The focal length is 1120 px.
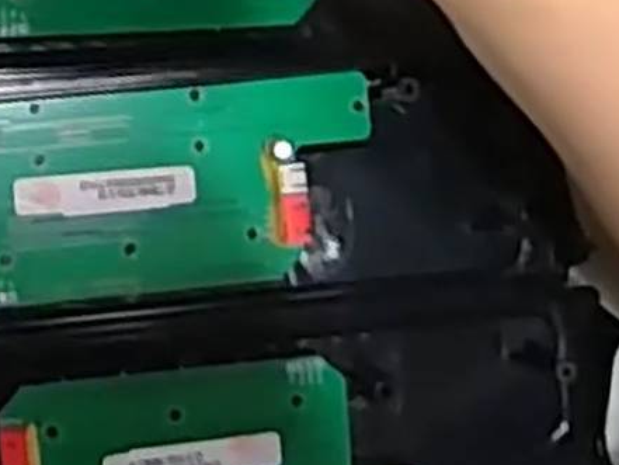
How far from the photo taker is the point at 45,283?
0.971ft

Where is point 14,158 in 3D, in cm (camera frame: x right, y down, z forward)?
(-7.8, -2.0, 29.2)

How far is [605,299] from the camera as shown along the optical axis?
343mm

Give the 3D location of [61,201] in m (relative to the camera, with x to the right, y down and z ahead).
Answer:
(-0.066, -0.008, 0.296)

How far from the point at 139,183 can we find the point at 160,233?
0.01 m

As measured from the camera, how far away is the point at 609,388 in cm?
35.3

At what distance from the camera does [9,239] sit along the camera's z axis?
0.959 feet

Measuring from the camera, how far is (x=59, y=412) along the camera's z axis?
0.975 ft

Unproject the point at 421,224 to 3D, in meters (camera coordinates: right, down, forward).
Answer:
(0.030, -0.003, 0.332)

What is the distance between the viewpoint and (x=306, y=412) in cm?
31.8

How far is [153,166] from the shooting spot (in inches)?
11.94

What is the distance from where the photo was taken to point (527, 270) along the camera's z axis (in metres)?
0.34

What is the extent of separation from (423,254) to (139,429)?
0.09 meters

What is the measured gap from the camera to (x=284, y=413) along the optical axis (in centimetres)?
31.6

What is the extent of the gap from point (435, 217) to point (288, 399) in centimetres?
6.7
